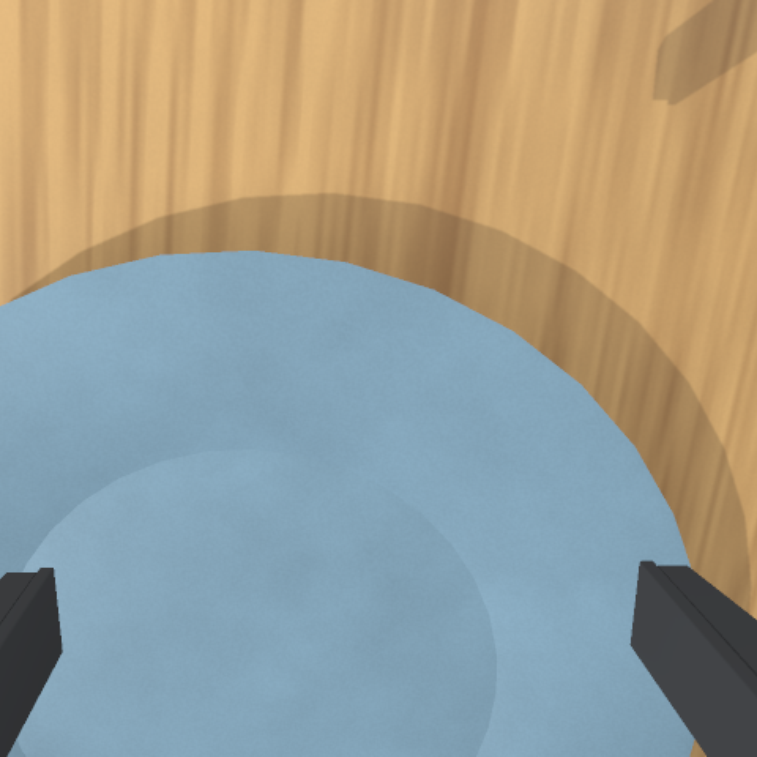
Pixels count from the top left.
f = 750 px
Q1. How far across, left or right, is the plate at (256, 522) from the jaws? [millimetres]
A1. left 18 millimetres

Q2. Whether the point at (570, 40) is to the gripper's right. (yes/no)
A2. yes

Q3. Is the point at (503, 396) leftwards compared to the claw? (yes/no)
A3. no

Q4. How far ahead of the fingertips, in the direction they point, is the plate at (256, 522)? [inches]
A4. around 3.5 inches

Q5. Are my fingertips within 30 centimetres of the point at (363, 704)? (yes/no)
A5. yes

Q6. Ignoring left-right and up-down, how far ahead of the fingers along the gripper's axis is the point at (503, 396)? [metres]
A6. around 0.079 metres

